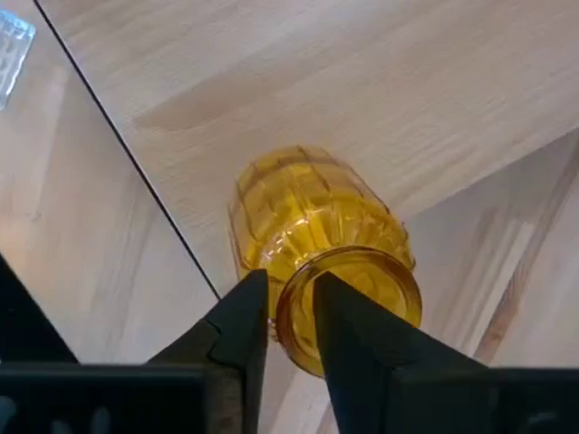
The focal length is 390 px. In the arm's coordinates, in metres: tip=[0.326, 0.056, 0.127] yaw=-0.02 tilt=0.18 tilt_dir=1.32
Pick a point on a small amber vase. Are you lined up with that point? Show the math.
Small amber vase: pixel (314, 227)
Where the gripper would land: (295, 288)
Offset right in the image ~ 0.005 m
Offset up in the image ~ 0.018 m
Image right, in the arm's axes = (cos(yaw), sin(yaw)) = (cos(-0.02), sin(-0.02)) = (1.000, -0.020)
Image up, in the arm's axes = (-sin(yaw), cos(yaw)) = (0.020, 1.000)
Move = offset right * image right + offset up * image up = 0.005 * (1.000, -0.020) + 0.018 * (0.020, 1.000) = (0.005, 0.018) m
Goal = tip + move = (0.326, 0.056) + (0.005, 0.018) = (0.331, 0.074) m
Length of the move = sqrt(0.005**2 + 0.018**2) = 0.019 m
Lined up (within 0.02 m)? 0.019 < 0.02, so yes
